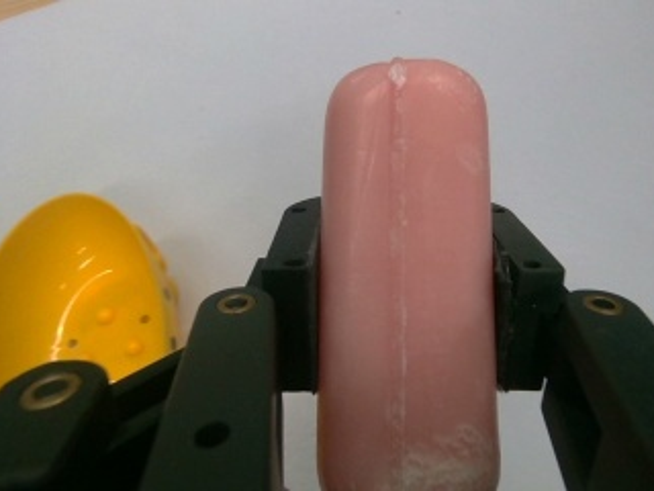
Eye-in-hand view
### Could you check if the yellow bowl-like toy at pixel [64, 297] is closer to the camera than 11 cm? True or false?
false

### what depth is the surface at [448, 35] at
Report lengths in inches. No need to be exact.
Roughly 12 in from the viewpoint.

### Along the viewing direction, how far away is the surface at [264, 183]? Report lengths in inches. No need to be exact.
10 in, roughly.

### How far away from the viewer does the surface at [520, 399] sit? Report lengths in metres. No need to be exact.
The surface at [520, 399] sits about 0.21 m away.

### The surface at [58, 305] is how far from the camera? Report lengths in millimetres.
The surface at [58, 305] sits about 205 mm away.

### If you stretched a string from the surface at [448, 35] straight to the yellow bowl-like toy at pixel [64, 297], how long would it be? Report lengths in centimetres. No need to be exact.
The distance is about 28 cm.

